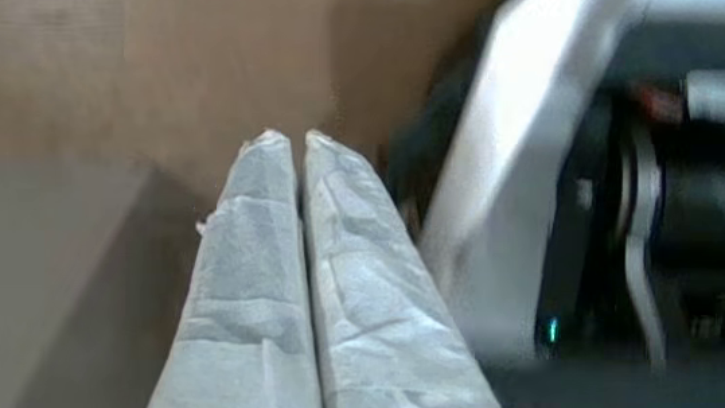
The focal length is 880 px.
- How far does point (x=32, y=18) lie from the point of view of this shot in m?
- around 0.886 m
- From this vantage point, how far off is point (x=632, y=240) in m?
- around 0.765 m
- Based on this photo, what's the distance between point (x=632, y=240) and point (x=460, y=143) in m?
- around 0.170 m
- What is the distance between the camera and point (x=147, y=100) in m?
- around 0.923 m
